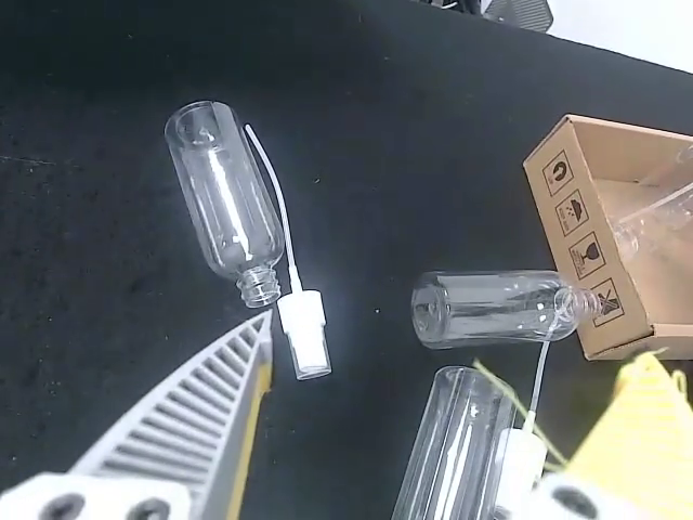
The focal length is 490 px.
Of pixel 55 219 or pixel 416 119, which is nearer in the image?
pixel 55 219

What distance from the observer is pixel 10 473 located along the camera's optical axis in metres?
0.23

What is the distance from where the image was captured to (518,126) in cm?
43.4

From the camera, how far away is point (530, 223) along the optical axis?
36.7 cm

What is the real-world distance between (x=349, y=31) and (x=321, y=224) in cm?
22.2

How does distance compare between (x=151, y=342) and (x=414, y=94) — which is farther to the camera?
(x=414, y=94)

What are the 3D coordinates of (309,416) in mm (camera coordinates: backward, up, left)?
(-264, -83, 20)

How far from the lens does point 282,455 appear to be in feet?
0.82

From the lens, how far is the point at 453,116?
1.399ft

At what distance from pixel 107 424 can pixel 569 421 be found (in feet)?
0.81

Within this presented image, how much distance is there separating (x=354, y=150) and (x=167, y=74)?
0.516 feet

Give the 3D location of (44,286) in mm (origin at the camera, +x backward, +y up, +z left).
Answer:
(-278, -13, 171)

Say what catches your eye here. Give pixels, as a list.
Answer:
- open bottle (222, 195)

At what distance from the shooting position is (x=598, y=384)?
0.30 meters

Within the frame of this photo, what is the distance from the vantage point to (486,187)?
0.38 metres

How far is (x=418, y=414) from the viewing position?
0.886 feet

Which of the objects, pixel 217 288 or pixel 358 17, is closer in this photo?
pixel 217 288

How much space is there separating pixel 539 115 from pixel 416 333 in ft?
0.88
